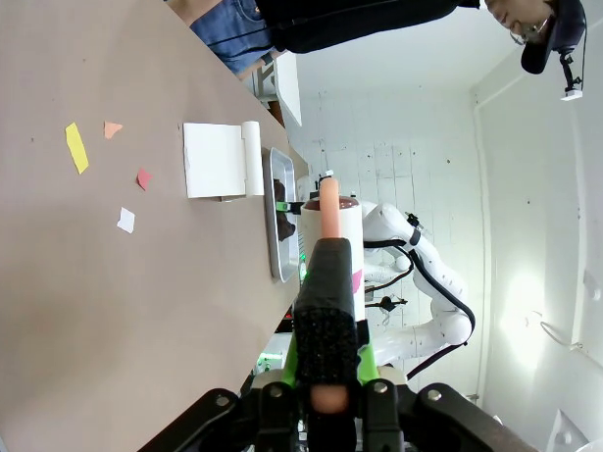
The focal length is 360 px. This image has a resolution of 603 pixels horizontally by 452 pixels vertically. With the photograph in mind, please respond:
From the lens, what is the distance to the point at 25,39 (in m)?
0.17

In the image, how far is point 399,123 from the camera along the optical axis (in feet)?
12.51

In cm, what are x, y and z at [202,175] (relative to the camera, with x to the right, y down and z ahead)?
(-13.2, -6.8, 46.1)

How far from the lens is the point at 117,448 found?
244 millimetres

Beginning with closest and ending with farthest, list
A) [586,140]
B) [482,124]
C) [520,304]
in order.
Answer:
[586,140]
[520,304]
[482,124]

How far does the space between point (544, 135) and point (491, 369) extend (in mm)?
2585

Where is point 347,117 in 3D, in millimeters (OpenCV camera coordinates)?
(527, -1247, 3938)

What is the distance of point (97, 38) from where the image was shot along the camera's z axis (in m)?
0.26

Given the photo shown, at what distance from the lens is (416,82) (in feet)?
11.72

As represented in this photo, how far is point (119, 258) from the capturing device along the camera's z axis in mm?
299

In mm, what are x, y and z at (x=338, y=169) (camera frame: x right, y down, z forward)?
(422, -646, 4001)

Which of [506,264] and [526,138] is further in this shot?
[506,264]

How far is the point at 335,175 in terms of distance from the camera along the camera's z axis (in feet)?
13.15

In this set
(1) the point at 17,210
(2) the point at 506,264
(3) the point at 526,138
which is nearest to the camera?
(1) the point at 17,210

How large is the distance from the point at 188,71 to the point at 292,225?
2.405 ft

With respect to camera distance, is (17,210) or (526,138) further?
(526,138)

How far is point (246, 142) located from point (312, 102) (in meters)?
3.77

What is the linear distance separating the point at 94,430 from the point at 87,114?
0.27 meters

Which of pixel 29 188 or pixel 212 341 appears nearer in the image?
pixel 29 188

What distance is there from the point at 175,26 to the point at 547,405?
3221mm

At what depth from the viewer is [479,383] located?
3.65 meters

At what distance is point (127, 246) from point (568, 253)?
2.69m

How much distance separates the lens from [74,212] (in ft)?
0.80
